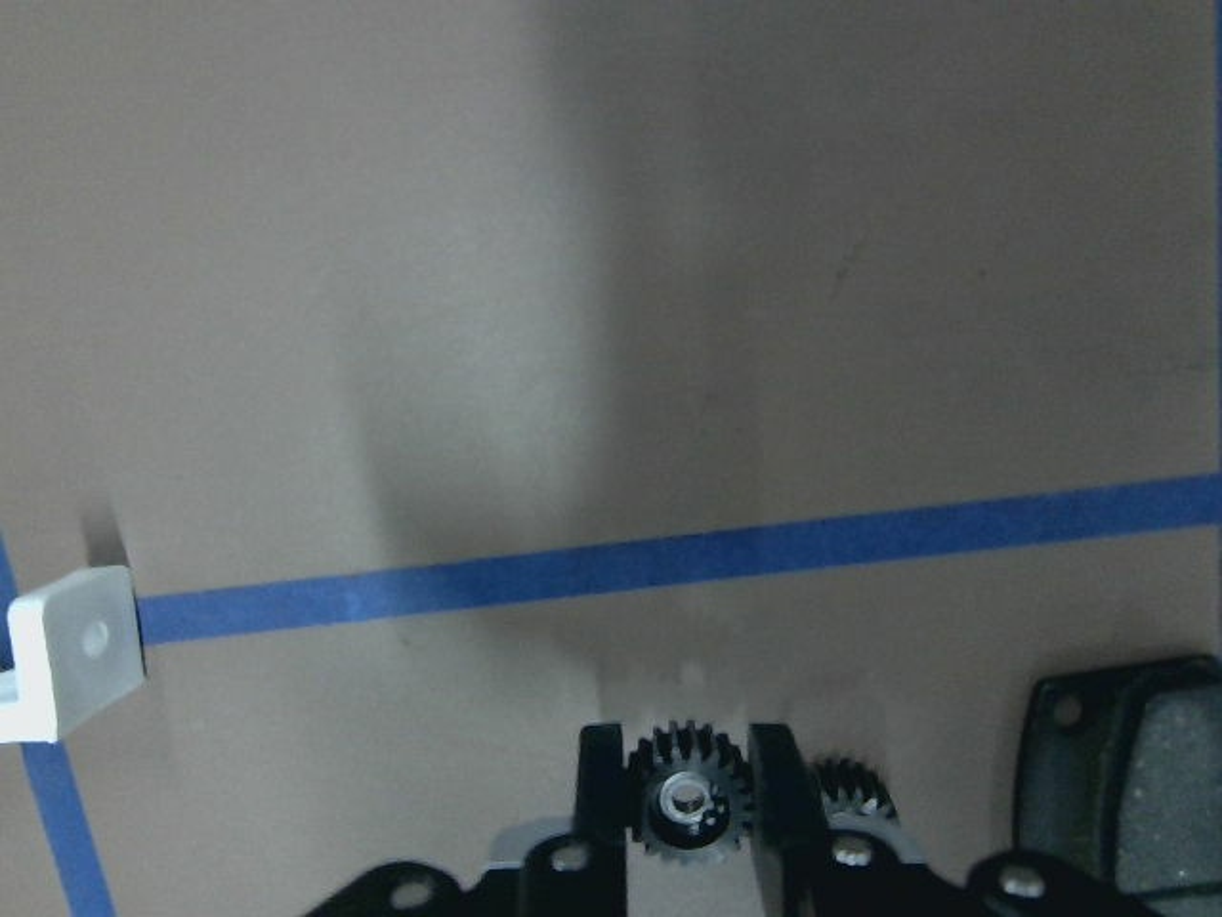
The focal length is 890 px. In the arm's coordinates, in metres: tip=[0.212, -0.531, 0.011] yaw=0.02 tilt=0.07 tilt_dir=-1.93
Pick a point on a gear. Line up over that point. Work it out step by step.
Gear: pixel (688, 805)
Spot straight below the gripper: (684, 779)
Error right in the picture ≈ 0.000 m
Error up in the picture ≈ 0.002 m
Picture right, in the arm's axes = (cos(yaw), sin(yaw)) = (cos(0.02), sin(0.02)) = (1.000, 0.020)
Picture up, in the arm's axes = (-sin(yaw), cos(yaw)) = (-0.020, 1.000)
Move = error right × picture right + error up × picture up = 0.000 × (1.000, 0.020) + 0.002 × (-0.020, 1.000) = (0.000, 0.002) m
New position = tip + move = (0.212, -0.531) + (0.000, 0.002) = (0.212, -0.529) m
Distance to move = √(0.000² + 0.002²) = 0.002 m
Lined up already (within 0.02 m)? 0.002 < 0.02, so yes
